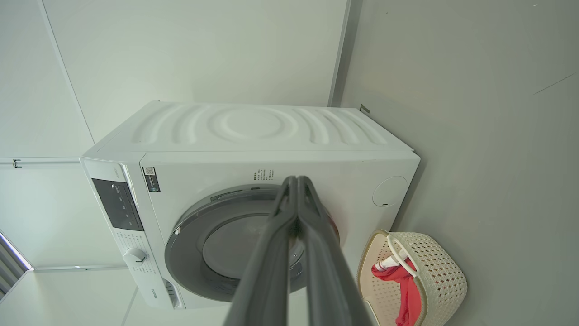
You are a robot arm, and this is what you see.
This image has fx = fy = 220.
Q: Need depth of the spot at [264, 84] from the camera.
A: around 1.055 m
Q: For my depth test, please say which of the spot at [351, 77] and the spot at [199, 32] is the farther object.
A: the spot at [351, 77]
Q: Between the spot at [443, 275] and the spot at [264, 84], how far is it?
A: around 0.993 m
